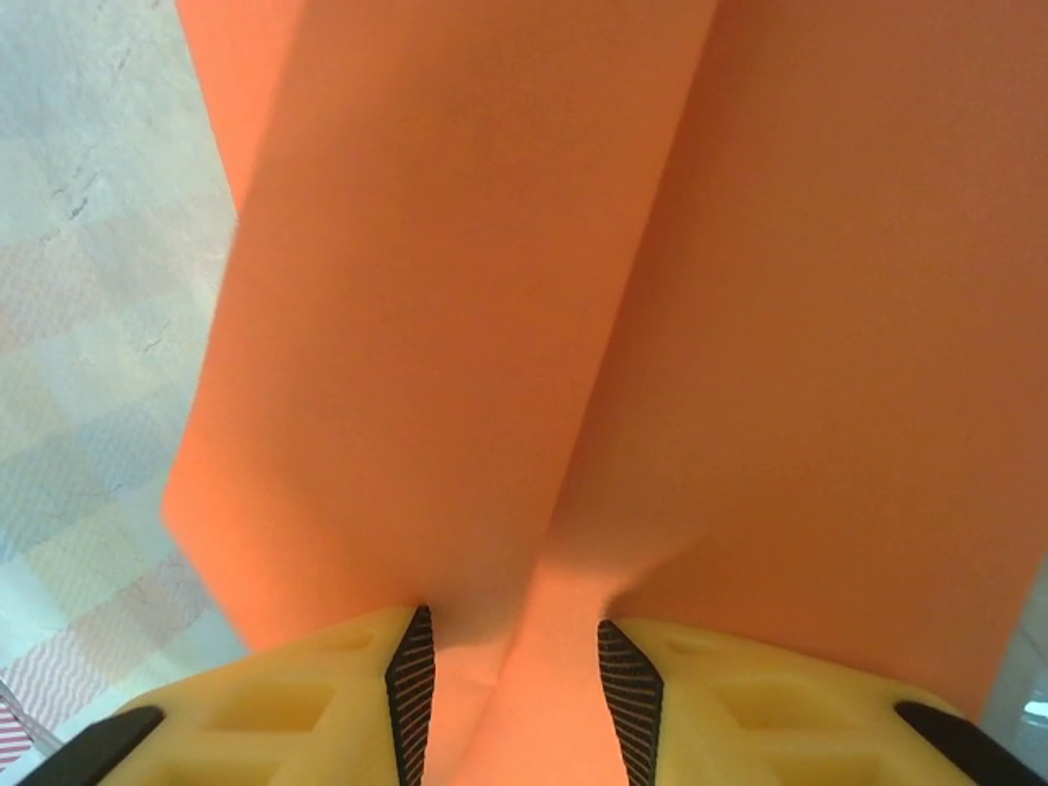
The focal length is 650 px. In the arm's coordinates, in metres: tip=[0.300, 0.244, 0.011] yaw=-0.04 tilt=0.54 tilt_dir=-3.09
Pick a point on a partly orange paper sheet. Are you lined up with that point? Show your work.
Partly orange paper sheet: at (627, 310)
Spot straight below the gripper: (526, 638)
Offset right in the picture ≈ 0.011 m
Offset up in the picture ≈ 0.051 m
Picture right, in the arm's axes = (cos(yaw), sin(yaw)) = (cos(-0.04), sin(-0.04)) = (0.999, -0.040)
Picture up, in the arm's axes = (-sin(yaw), cos(yaw)) = (0.040, 0.999)
Move = offset right × picture right + offset up × picture up = 0.011 × (0.999, -0.040) + 0.051 × (0.040, 0.999) = (0.013, 0.051) m
Target = tip + move = (0.300, 0.244) + (0.013, 0.051) = (0.313, 0.295) m
Distance to move = √(0.013² + 0.051²) = 0.053 m
Lined up (within 0.02 m)? 0.053 ≥ 0.02, so no
